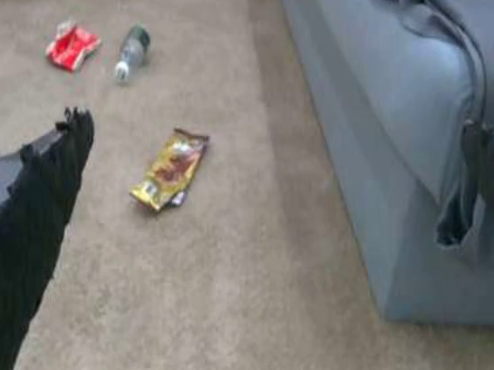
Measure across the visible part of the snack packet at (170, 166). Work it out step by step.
Real size ≈ 7.8 cm
Opposite edges: (157, 157), (191, 181)
Apparent size = √((191 − 157)² + (181 − 157)²) = 42 px
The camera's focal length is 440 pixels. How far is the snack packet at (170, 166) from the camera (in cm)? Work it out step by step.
Distance = focal length × real size ÷ apparent size = 440 × 7.8 ÷ 42 = 81.7 cm
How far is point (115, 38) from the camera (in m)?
1.240
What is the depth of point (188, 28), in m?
1.334
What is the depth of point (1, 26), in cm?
123.6
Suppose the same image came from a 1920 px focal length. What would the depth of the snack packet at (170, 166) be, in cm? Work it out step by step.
Distance = focal length × real size ÷ apparent size = 1920 × 7.8 ÷ 42 = 356.6 cm
